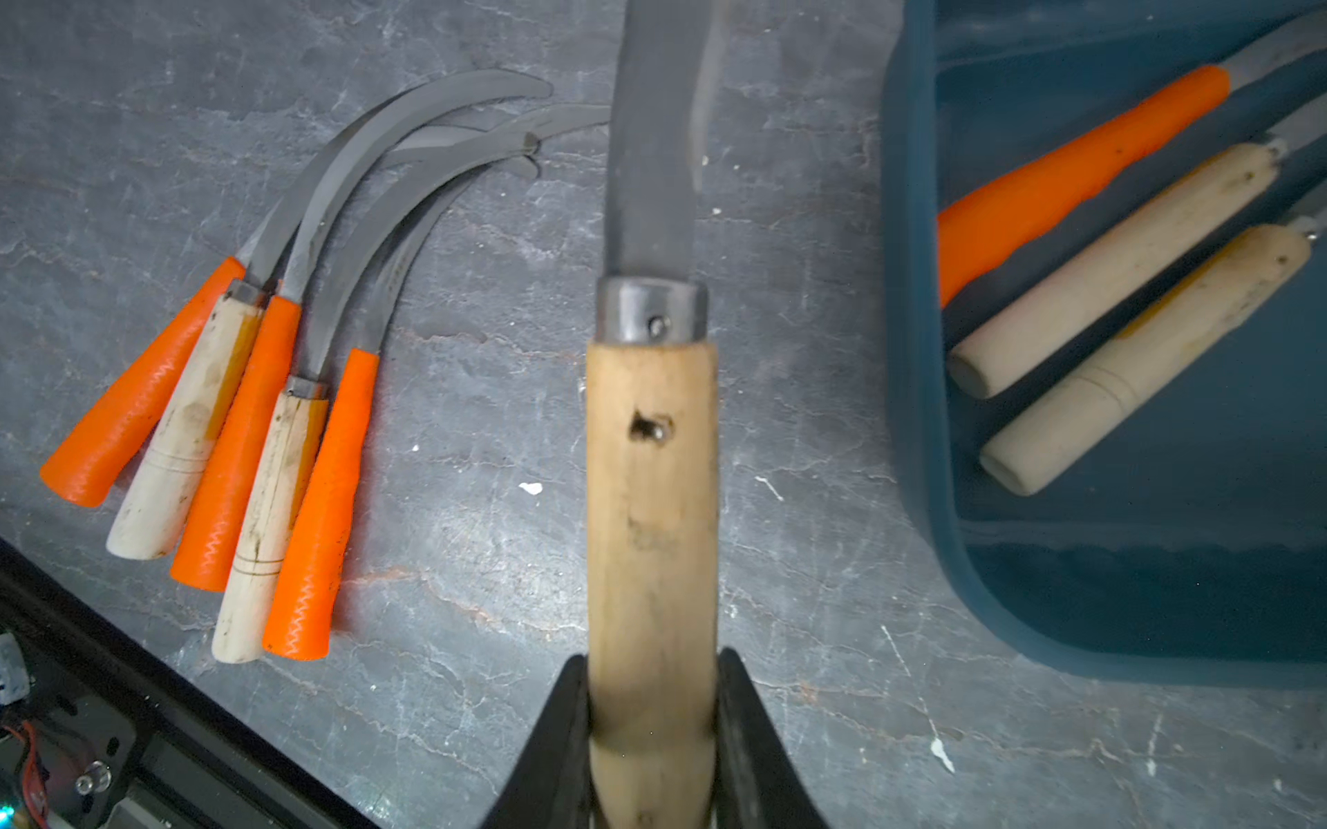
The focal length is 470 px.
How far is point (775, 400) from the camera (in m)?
0.22
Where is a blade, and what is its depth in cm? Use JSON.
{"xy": [670, 59], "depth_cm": 6.4}
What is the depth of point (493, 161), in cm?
22.8
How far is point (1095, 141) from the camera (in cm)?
18.5
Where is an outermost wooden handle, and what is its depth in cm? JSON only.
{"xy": [652, 389], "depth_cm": 6.3}
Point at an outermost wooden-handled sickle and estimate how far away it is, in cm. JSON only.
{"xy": [1172, 222], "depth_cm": 17.5}
